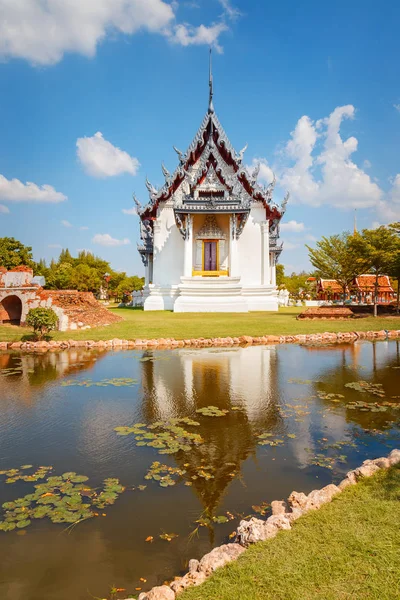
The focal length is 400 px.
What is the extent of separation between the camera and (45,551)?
3.37 meters

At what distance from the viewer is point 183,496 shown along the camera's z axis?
13.8 ft

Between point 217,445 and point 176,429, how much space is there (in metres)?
0.87

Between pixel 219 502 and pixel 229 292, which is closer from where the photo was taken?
pixel 219 502

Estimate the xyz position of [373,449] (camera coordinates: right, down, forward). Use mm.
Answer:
(2343, 2019, 5355)

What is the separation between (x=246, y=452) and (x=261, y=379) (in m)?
4.31

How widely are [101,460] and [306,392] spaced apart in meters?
4.82

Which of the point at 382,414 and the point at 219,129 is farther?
the point at 219,129

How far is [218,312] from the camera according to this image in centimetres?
2642

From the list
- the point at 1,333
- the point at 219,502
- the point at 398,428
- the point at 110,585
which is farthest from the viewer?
the point at 1,333

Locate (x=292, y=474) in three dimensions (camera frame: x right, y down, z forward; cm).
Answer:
(109, 205, 466)

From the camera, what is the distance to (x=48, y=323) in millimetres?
15703

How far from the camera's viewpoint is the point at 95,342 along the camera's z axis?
1521 cm

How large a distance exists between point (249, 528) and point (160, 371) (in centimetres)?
740

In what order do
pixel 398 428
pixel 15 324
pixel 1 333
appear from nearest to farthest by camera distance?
pixel 398 428, pixel 1 333, pixel 15 324

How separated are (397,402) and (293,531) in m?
5.21

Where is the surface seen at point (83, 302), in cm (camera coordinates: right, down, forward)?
(-575, 12, 1958)

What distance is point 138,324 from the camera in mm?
19562

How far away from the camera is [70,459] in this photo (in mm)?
5176

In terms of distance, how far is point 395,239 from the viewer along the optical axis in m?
24.6

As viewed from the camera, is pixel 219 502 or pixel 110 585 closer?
pixel 110 585

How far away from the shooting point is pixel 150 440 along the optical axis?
576cm

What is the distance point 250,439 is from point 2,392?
5.77 m
